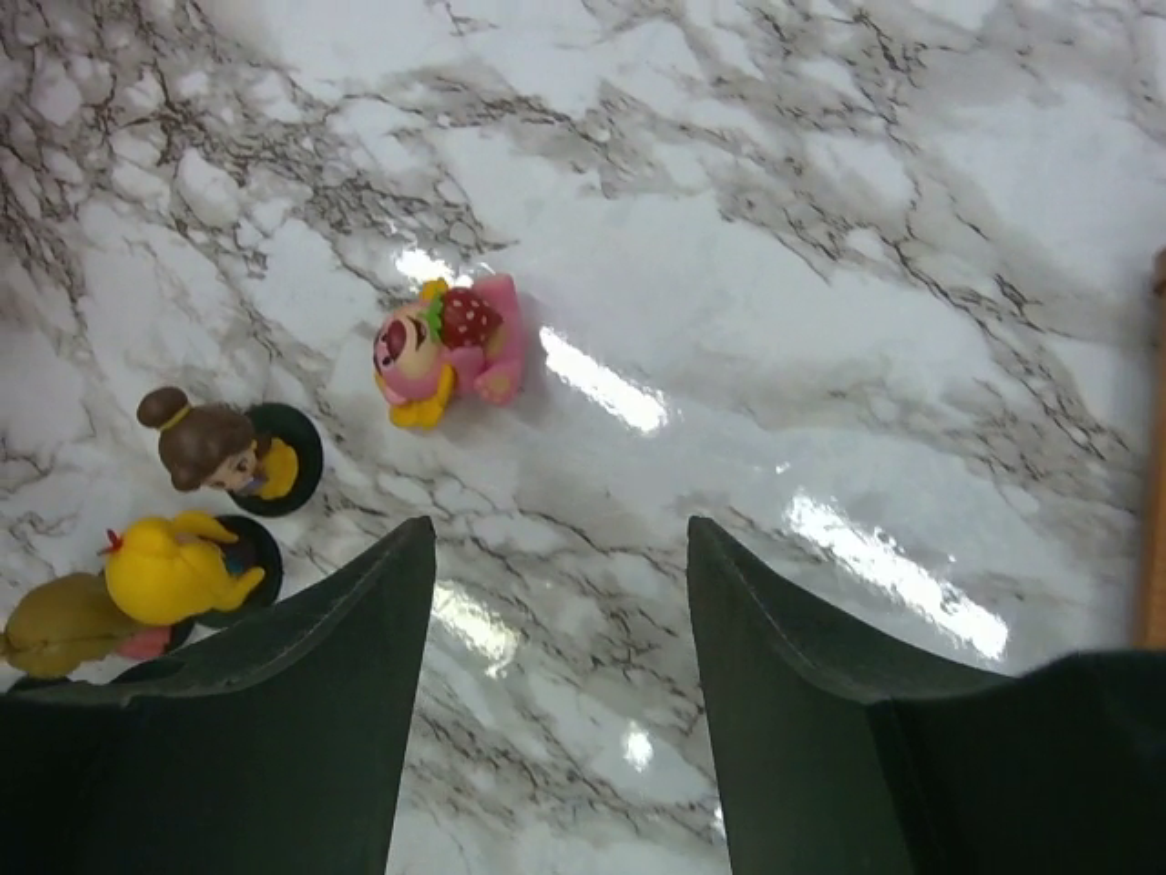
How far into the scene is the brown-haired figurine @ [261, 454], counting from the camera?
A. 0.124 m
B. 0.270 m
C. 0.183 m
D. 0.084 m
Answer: B
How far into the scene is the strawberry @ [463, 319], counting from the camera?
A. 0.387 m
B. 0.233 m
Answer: B
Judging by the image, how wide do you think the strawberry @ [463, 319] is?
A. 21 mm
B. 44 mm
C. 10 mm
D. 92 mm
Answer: A
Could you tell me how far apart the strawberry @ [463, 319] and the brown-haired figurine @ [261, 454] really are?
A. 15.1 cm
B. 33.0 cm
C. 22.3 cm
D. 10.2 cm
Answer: D
